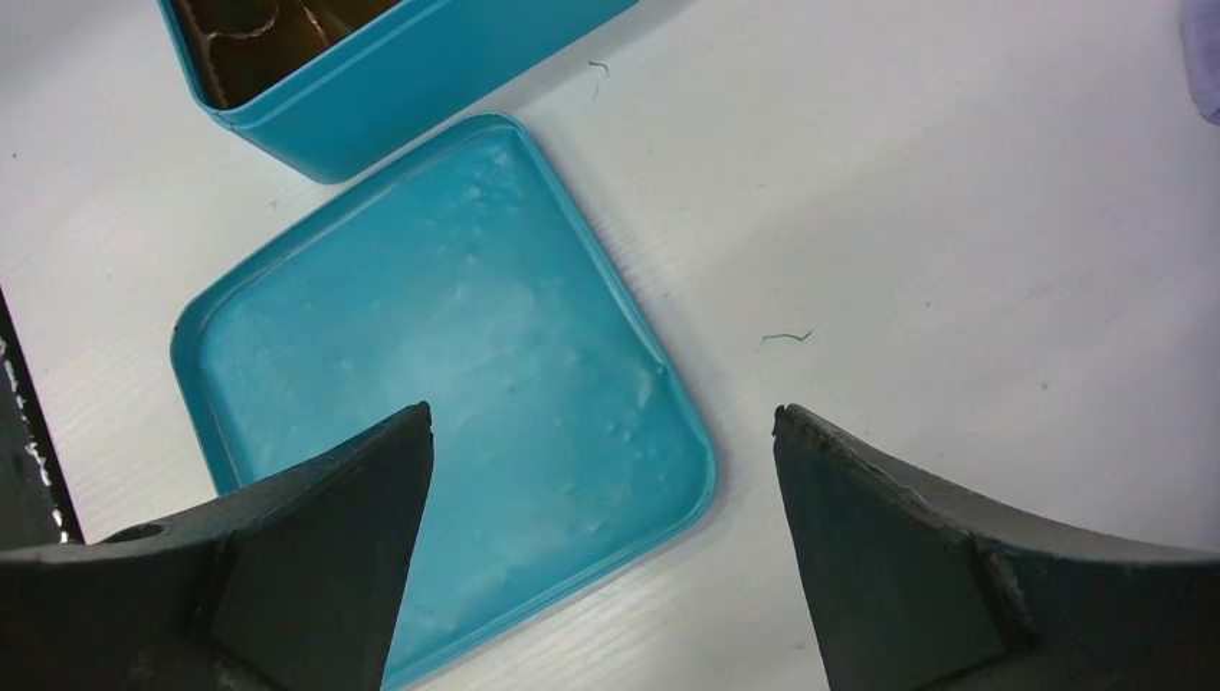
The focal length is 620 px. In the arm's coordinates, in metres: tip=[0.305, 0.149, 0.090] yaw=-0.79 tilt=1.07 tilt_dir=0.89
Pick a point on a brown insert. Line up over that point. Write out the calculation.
Brown insert: at (252, 36)
Spot straight below the gripper: (645, 430)
Offset right in the picture ≈ -0.151 m
Offset up in the picture ≈ 0.155 m
Picture right, in the arm's axes = (cos(yaw), sin(yaw)) = (cos(-0.79), sin(-0.79)) = (0.704, -0.710)
Picture up, in the arm's axes = (-sin(yaw), cos(yaw)) = (0.710, 0.704)
Move = offset right * picture right + offset up * picture up = -0.151 * (0.704, -0.710) + 0.155 * (0.710, 0.704) = (0.004, 0.216) m
New position = tip + move = (0.305, 0.149) + (0.004, 0.216) = (0.309, 0.365) m
Length of the move = sqrt(0.004^2 + 0.216^2) = 0.216 m
Lined up already (within 0.02 m)? 0.216 >= 0.02, so no
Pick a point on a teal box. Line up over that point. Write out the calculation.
Teal box: at (438, 51)
Spot straight below the gripper: (645, 430)
Offset right in the picture ≈ -0.073 m
Offset up in the picture ≈ 0.141 m
Picture right, in the arm's axes = (cos(yaw), sin(yaw)) = (cos(-0.79), sin(-0.79)) = (0.704, -0.710)
Picture up, in the arm's axes = (-sin(yaw), cos(yaw)) = (0.710, 0.704)
Move = offset right * picture right + offset up * picture up = -0.073 * (0.704, -0.710) + 0.141 * (0.710, 0.704) = (0.049, 0.151) m
New position = tip + move = (0.305, 0.149) + (0.049, 0.151) = (0.354, 0.300) m
Length of the move = sqrt(0.049^2 + 0.151^2) = 0.159 m
Lined up already (within 0.02 m)? 0.159 >= 0.02, so no
